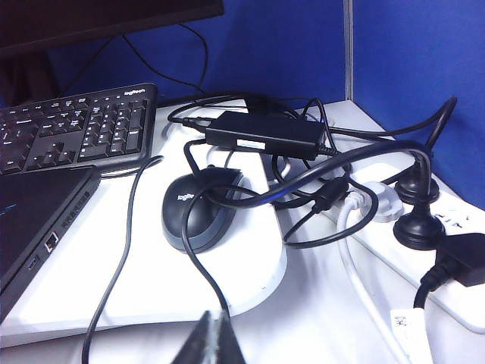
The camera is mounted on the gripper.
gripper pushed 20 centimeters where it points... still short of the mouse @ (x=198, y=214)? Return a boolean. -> False
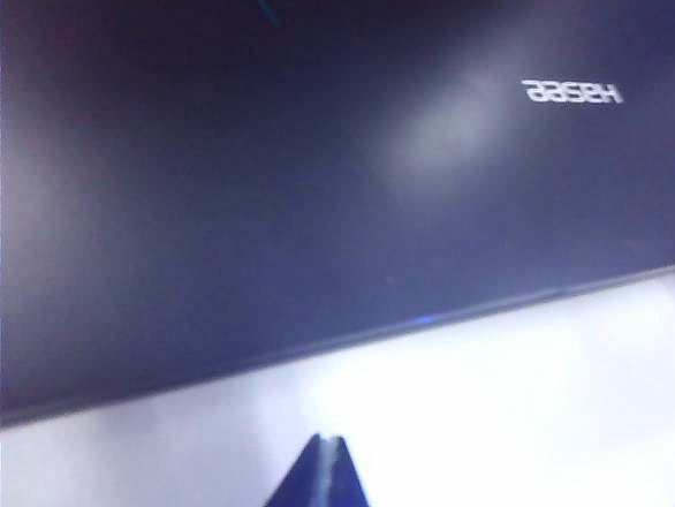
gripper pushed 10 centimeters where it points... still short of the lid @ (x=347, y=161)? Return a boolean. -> False
